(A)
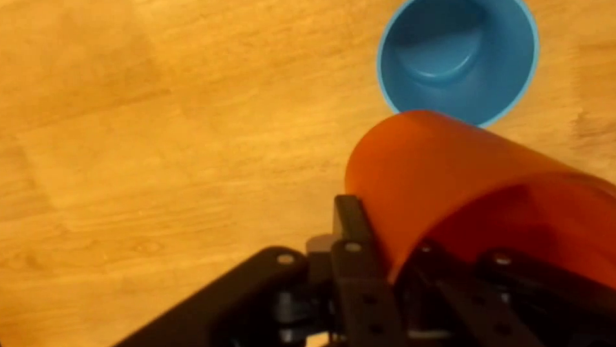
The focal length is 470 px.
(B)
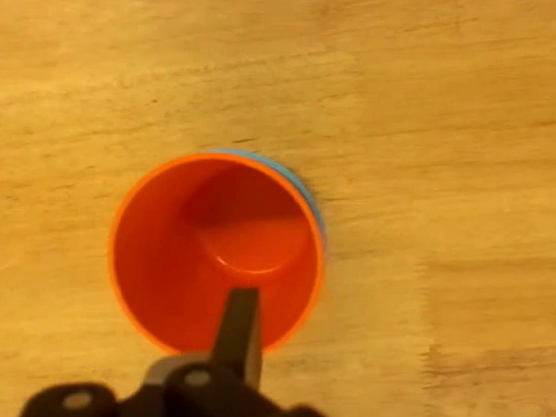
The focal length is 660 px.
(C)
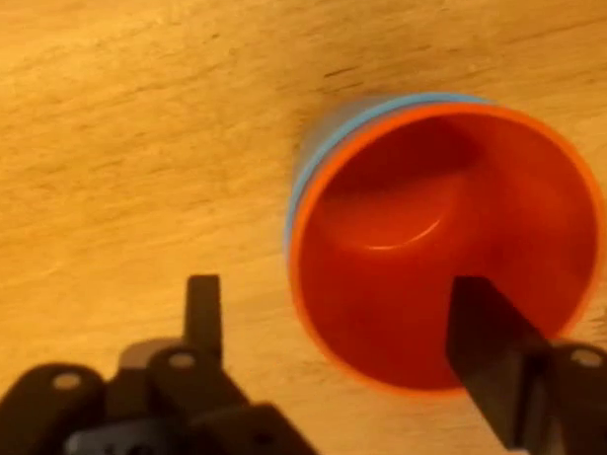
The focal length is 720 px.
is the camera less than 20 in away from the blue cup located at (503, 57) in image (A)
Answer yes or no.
Yes.

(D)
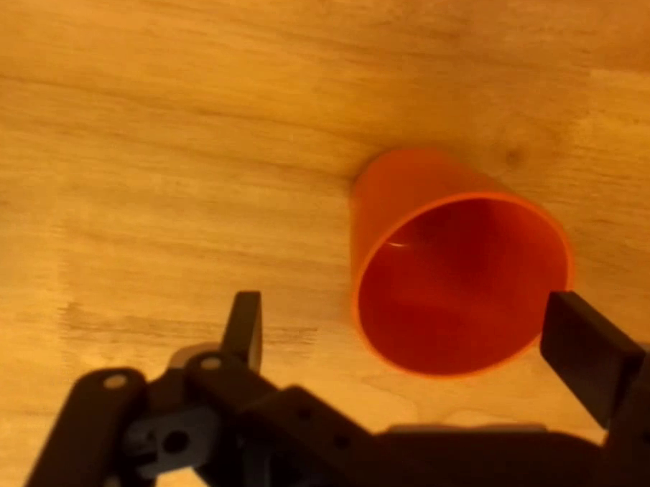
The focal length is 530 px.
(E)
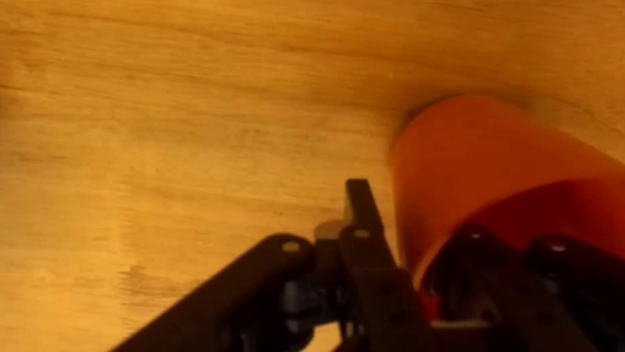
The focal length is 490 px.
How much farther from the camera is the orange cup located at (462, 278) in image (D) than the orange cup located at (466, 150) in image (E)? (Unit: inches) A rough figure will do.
3

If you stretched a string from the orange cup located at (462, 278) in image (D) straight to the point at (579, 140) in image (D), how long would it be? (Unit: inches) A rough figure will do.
3

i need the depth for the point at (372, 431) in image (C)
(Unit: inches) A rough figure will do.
12

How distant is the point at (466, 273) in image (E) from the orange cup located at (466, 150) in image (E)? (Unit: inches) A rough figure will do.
2

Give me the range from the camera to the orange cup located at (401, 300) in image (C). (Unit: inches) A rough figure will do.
10

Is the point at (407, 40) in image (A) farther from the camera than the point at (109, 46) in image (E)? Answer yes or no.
Yes.

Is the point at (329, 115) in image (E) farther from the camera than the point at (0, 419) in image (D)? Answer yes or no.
No.

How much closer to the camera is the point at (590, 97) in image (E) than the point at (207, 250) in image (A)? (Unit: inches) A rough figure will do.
9

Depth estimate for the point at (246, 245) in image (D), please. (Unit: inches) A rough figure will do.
10

